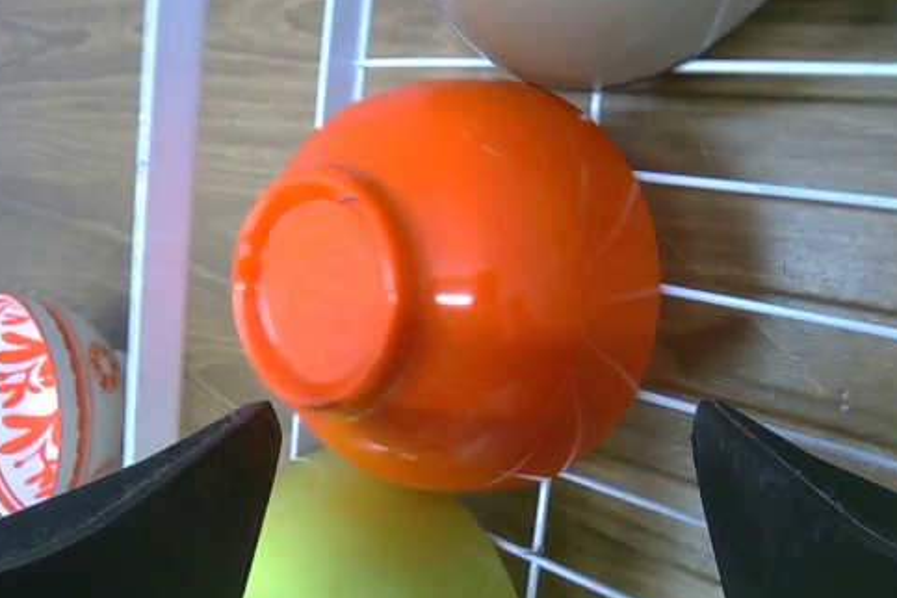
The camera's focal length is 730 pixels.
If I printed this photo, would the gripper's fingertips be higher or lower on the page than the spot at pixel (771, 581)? higher
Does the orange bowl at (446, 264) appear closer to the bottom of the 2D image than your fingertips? no
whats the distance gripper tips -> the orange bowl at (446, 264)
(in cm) approx. 3.2 cm
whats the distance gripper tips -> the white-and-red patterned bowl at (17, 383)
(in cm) approx. 36.8 cm
